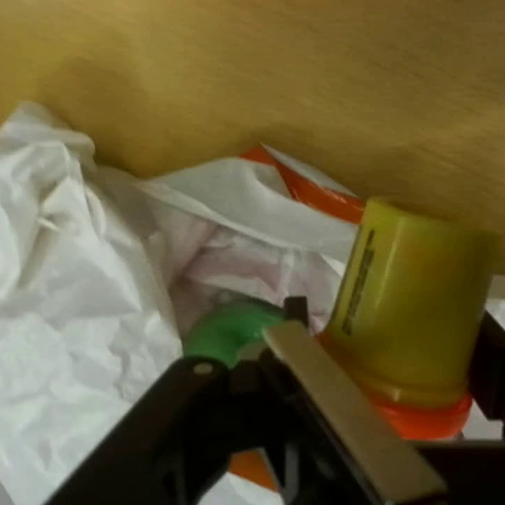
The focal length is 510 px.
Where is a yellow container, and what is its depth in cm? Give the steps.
Location: (418, 309)
Edges: (335, 301), (475, 343)
Apparent span = sqrt((475 - 335)^2 + (343 - 301)^2) = 146 px
Actual span: about 3.9 cm
Depth = focal length * actual span / apparent span = 510 * 3.9 / 146 = 13.6 cm
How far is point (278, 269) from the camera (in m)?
0.28
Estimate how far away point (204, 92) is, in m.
0.28
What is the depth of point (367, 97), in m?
0.25
